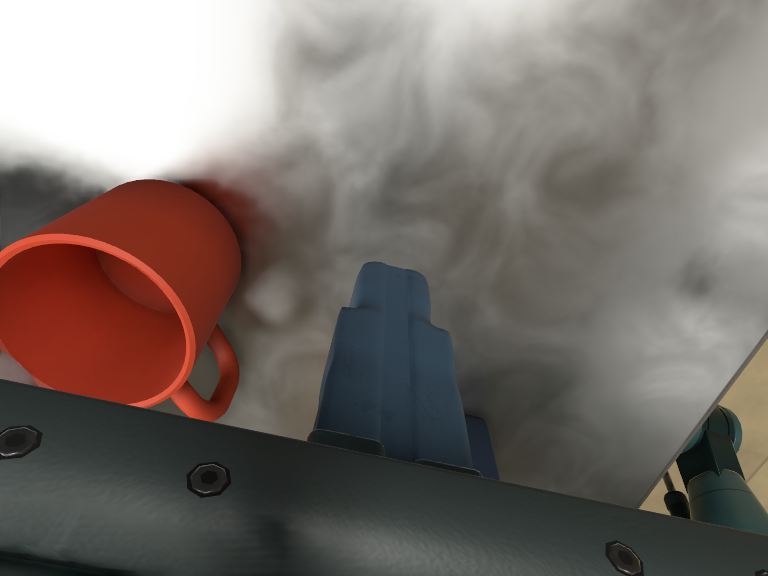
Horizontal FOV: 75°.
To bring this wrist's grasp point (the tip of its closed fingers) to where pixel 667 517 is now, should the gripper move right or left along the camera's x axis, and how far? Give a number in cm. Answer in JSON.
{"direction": "right", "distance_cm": 3.8}

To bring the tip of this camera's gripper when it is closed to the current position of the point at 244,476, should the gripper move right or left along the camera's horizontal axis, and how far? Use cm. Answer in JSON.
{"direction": "left", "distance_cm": 1.7}

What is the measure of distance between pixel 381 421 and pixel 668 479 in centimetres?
102.3

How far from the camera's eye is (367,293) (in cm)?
12.9

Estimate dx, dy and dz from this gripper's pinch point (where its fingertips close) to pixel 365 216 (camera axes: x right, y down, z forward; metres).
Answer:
(-0.011, -0.041, 0.126)

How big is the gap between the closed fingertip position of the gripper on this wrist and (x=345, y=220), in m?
0.135

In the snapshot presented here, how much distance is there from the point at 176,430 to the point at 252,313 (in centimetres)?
25.6

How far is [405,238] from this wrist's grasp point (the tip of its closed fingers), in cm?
13.5

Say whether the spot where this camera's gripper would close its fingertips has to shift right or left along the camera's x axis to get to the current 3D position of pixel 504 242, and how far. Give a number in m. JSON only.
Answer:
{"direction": "right", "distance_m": 0.067}

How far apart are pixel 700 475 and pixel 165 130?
0.921 m

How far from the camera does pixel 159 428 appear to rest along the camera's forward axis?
60mm

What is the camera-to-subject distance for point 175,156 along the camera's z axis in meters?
0.265

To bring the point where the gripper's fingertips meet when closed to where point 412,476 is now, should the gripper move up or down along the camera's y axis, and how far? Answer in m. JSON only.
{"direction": "down", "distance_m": 0.022}

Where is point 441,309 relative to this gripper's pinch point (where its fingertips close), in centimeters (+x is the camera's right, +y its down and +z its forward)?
(3.4, 1.1, 15.3)

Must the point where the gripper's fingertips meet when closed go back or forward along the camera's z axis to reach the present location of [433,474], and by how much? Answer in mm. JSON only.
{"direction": "back", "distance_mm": 87}

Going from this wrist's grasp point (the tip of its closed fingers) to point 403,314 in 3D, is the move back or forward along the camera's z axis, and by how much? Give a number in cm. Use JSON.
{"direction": "back", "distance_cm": 2.8}

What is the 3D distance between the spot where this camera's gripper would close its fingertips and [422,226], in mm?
135

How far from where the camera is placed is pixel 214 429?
6.2cm

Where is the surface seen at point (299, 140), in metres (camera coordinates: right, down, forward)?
(-0.044, -0.076, 0.260)

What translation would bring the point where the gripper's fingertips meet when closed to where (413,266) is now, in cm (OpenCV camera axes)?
(1.6, -1.4, 14.0)
